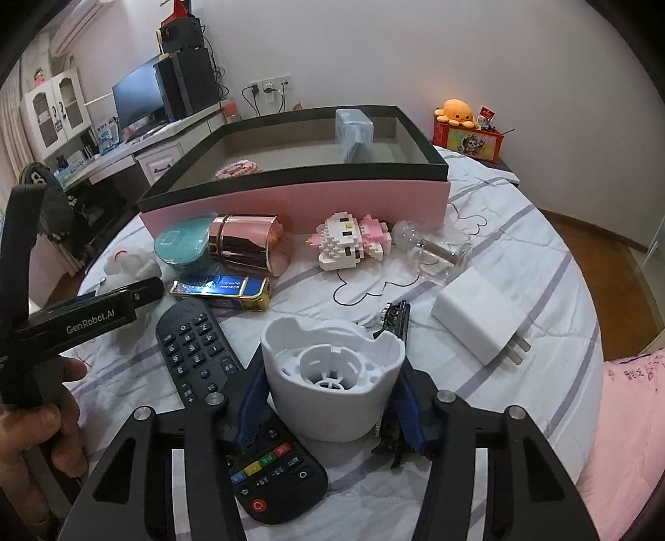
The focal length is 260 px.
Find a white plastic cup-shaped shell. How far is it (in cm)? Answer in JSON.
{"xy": [333, 375], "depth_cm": 10.2}
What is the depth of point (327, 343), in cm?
10.6
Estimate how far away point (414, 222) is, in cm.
19.4
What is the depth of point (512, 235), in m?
0.187
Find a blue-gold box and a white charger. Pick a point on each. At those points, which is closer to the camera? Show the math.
Blue-gold box: pixel (225, 291), depth: about 16.6 cm
White charger: pixel (474, 316), depth: about 12.4 cm
Depths: 12.4 < 16.6
Closer: white charger
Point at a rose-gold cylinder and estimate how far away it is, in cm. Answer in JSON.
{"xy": [245, 246], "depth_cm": 16.7}
